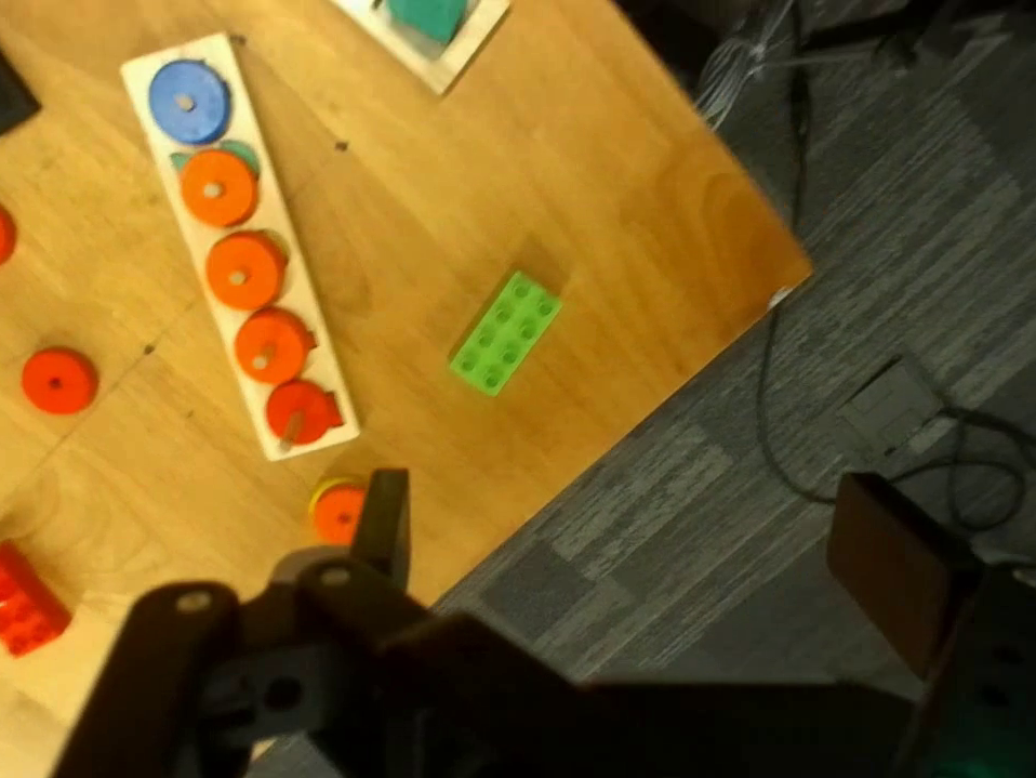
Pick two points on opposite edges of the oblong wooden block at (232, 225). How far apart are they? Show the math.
Real size ~ 21.2 cm
Edges: (173, 47), (307, 452)
Size in pixels = sqrt((307 - 173)**2 + (452 - 47)**2) = 427 px
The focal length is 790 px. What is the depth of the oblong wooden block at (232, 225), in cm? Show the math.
Depth = focal length * real size / size in pixels = 790 * 21.2 / 427 = 39.2 cm
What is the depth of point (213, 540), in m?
0.47
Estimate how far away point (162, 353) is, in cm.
43.6
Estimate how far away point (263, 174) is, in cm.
39.8
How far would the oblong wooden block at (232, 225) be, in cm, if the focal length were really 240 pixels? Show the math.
Depth = focal length * real size / size in pixels = 240 * 21.2 / 427 = 11.9 cm
